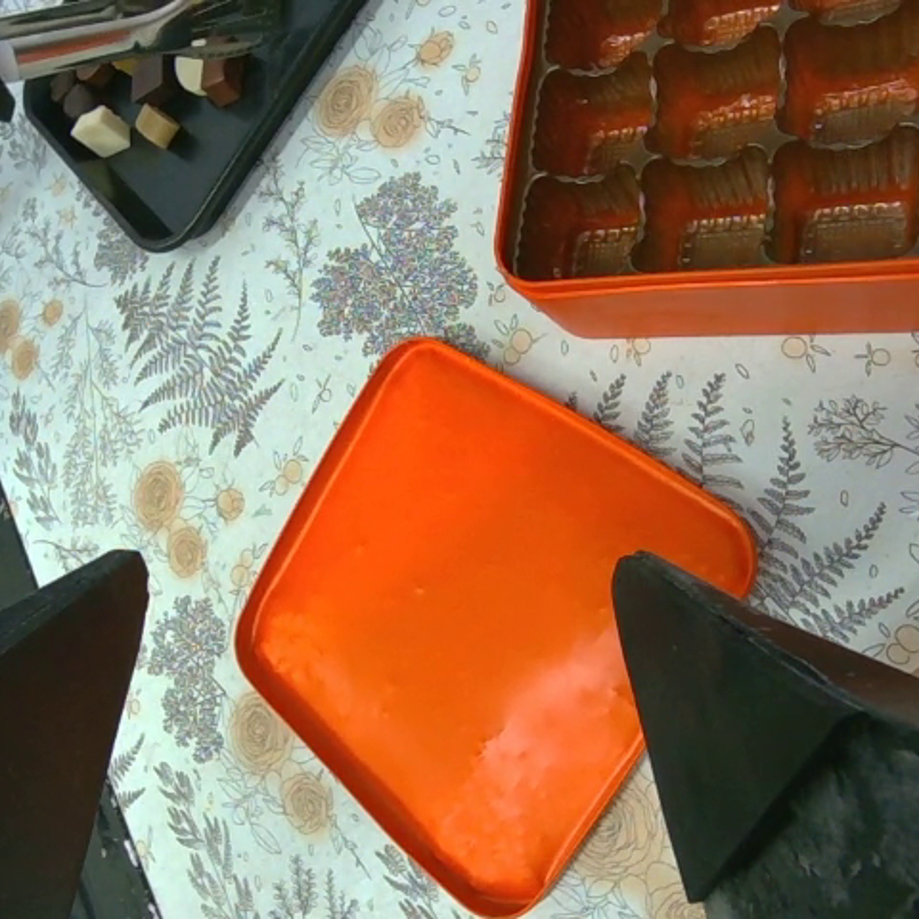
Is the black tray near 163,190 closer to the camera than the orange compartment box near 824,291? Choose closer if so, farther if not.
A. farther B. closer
A
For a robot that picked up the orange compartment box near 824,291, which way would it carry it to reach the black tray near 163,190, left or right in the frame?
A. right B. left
B
